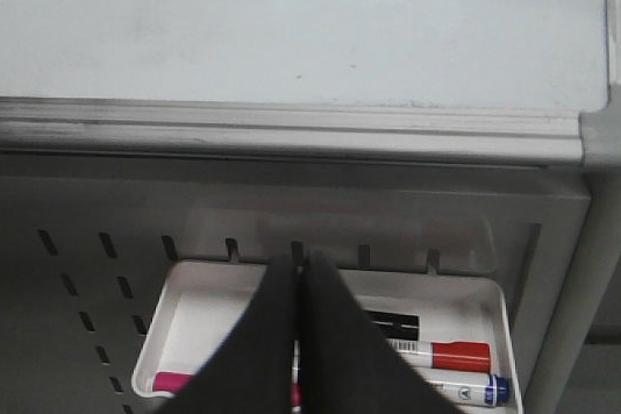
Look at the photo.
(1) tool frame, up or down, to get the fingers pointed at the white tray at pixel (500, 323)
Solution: down
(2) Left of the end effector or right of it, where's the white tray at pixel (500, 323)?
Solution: right
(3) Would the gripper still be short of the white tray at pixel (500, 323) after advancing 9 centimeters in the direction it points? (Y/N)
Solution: Y
